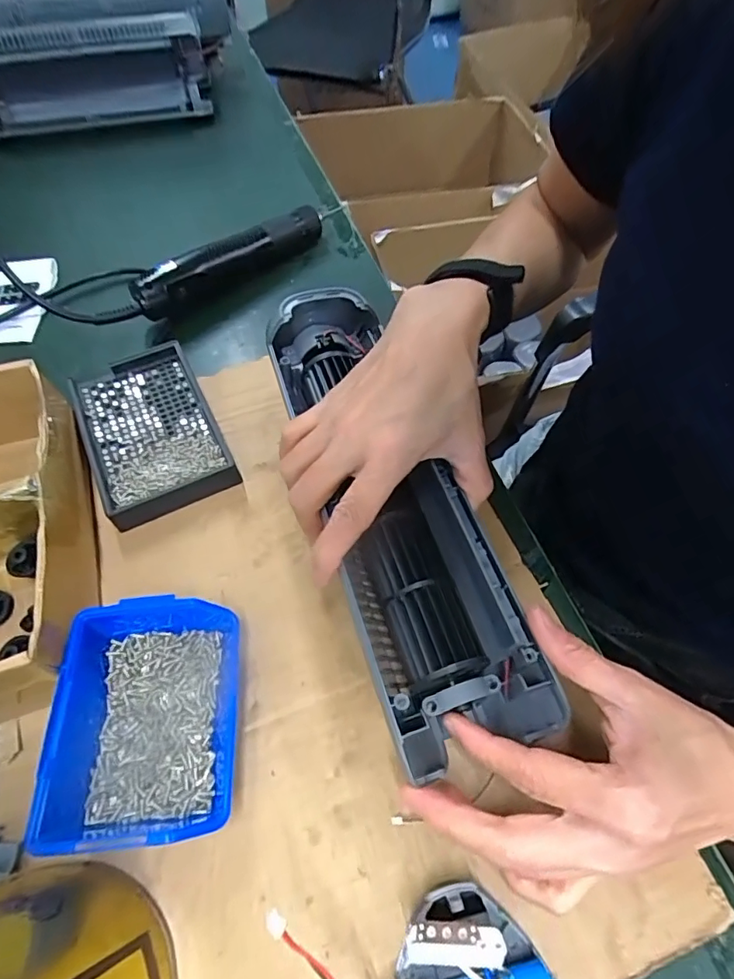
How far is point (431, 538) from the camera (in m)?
0.280
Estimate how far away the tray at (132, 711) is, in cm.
26.1
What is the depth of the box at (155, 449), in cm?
38.0
